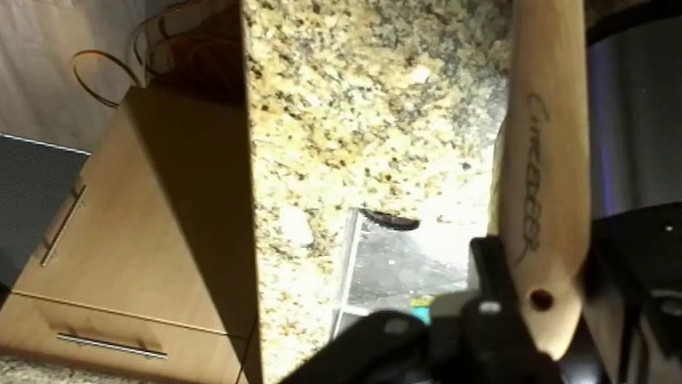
Input: Could you estimate how far the spot at pixel (404, 237) is from the camera?
Output: ~84.9 cm
Input: Work out which of the spot at pixel (162, 297) and the spot at pixel (132, 158) is closer to the camera.
Output: The spot at pixel (162, 297)
Input: how far is it the spot at pixel (183, 382) to the spot at pixel (674, 242)
Output: ~116.1 cm
Input: How far from the camera would you say the spot at pixel (183, 382) is?
Output: ~127.1 cm
Input: How much distance separates the camera from the spot at pixel (271, 289)?
Output: ~80.6 cm
Input: Find the depth of the spot at pixel (425, 348).
Output: ~11.7 cm
